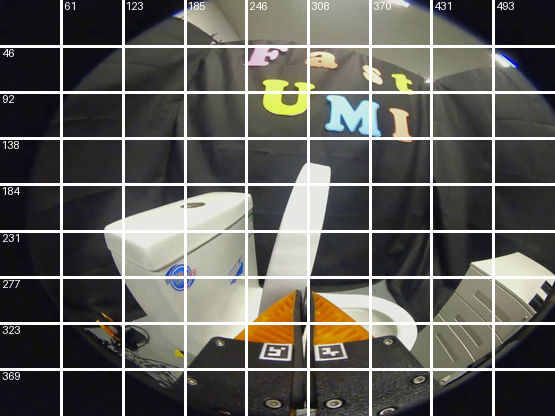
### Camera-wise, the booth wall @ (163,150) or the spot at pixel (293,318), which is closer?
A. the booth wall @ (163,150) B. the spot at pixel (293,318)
B

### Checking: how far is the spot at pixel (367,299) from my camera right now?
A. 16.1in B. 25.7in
A

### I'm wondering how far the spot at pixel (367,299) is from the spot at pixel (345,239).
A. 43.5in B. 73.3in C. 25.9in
C

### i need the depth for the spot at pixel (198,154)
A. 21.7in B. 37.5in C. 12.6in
B

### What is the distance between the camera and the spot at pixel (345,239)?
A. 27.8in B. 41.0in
B

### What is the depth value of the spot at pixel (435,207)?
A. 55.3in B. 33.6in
B

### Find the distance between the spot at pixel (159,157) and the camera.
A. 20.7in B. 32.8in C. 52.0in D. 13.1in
B

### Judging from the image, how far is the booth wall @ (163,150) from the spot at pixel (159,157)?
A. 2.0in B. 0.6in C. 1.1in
A

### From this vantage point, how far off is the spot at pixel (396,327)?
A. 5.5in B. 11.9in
B

